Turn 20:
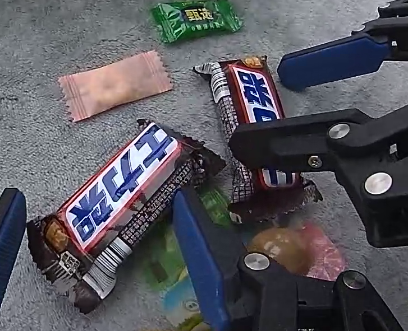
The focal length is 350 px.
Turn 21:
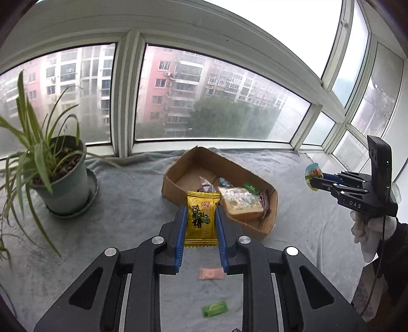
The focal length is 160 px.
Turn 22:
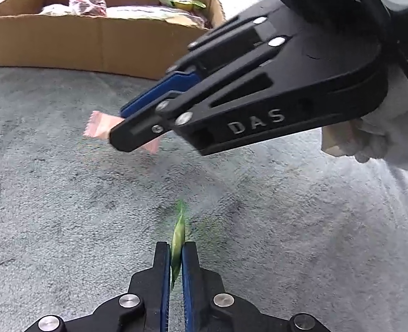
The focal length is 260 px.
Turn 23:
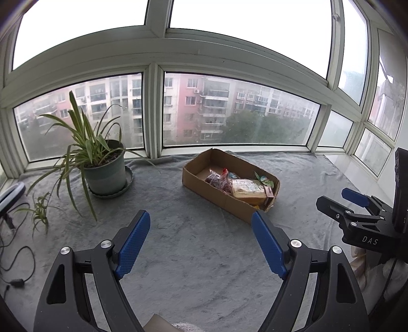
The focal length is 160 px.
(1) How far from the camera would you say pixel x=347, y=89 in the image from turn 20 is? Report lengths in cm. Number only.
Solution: 18.8
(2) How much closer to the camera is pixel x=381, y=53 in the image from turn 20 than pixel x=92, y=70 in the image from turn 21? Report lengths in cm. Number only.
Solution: 10.7
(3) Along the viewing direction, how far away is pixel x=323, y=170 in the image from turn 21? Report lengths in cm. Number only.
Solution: 78.2
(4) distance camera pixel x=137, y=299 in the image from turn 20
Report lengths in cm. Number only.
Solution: 12.8
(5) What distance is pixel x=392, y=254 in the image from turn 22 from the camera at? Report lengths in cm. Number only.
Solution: 18.3
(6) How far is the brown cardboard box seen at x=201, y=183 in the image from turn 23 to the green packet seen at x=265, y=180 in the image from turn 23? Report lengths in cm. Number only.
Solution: 20.0
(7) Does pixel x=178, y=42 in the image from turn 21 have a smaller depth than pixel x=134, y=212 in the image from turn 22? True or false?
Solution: false
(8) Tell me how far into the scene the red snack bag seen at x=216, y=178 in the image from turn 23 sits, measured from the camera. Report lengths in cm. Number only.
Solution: 42.4
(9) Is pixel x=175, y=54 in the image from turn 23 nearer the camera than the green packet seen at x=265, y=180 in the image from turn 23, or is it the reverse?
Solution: pixel x=175, y=54 in the image from turn 23
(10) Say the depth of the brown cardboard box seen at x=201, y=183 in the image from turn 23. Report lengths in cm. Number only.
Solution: 40.3
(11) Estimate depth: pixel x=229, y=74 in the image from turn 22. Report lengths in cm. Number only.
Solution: 10.1
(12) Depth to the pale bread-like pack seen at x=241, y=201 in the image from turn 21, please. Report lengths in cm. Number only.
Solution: 34.8
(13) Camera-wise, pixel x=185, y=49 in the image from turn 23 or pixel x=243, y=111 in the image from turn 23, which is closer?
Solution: pixel x=185, y=49 in the image from turn 23
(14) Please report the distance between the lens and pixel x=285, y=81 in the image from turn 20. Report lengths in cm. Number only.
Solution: 17.3
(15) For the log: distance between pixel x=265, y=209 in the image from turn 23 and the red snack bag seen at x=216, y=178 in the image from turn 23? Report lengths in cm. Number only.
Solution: 16.2
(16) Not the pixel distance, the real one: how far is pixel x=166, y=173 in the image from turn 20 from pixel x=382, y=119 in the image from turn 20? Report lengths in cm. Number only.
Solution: 7.6
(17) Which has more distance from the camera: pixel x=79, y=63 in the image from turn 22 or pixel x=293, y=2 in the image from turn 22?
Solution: pixel x=79, y=63 in the image from turn 22
